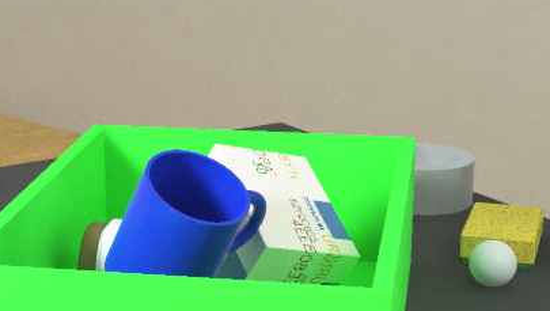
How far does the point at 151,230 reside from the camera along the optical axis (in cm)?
92.7

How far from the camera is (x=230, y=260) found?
1.039 meters

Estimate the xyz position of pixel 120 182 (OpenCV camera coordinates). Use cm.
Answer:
(-14.6, 2.6, 128.4)

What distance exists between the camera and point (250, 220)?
1008 mm

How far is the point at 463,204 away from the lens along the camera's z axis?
1.434m

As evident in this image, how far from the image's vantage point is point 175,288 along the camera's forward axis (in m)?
0.885

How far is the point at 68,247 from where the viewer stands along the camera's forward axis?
1169mm

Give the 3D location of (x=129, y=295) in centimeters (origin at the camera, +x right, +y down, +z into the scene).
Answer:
(-9.5, 9.1, 89.0)

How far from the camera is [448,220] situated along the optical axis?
1.402m

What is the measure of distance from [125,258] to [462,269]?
1.371 feet

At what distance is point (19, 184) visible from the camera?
151.3 centimetres

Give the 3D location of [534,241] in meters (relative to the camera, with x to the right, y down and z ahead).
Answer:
(0.234, 0.077, 1.253)

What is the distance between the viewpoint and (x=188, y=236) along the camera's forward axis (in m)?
0.920

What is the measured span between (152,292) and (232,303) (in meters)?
0.053
